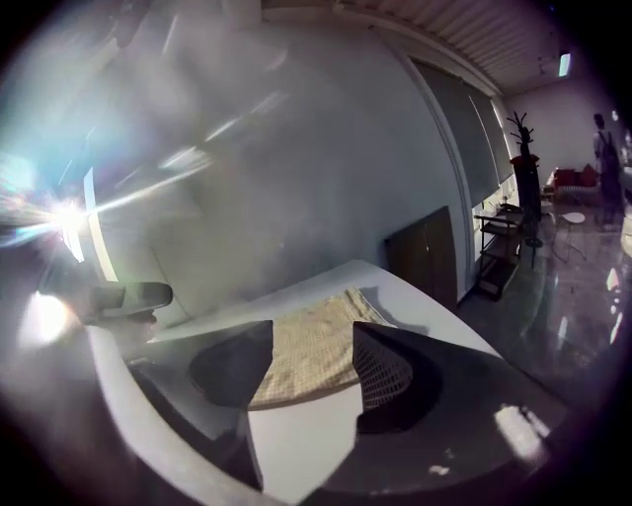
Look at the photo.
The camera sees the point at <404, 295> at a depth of 269 mm.
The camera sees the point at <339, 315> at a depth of 294 mm.
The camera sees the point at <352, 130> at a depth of 604 mm.
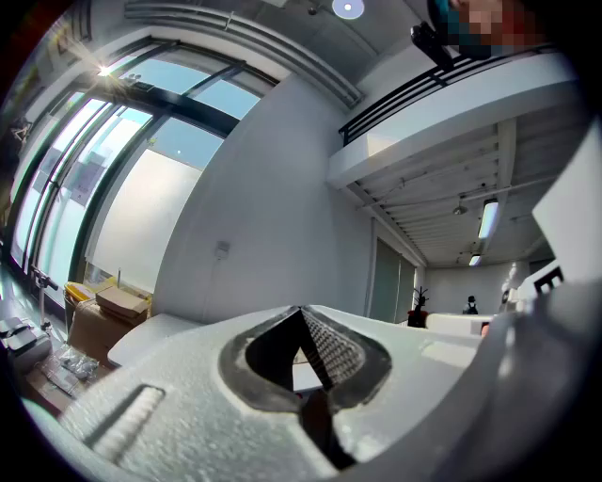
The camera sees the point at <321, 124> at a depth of 1858 mm.
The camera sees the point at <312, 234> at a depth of 1450 mm.
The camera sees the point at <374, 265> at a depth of 2065 mm.
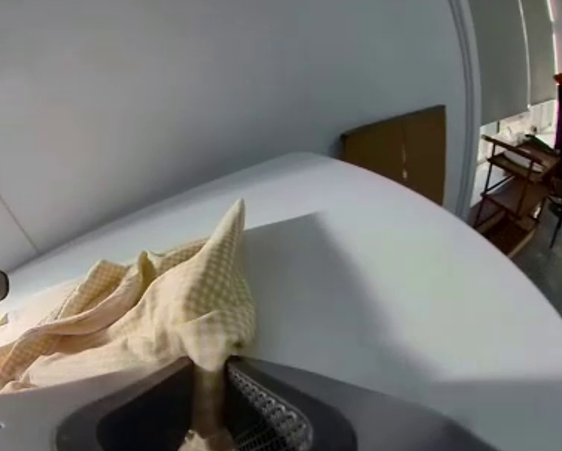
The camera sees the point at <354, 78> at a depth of 692 mm.
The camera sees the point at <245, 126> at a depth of 613 mm.
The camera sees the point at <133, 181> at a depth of 534 mm.
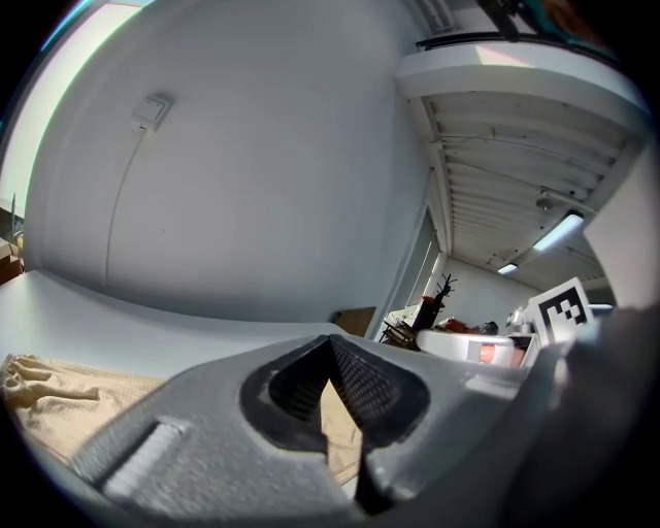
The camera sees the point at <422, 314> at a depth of 3089 mm.
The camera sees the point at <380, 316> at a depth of 1642 mm.
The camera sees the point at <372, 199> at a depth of 911 mm.
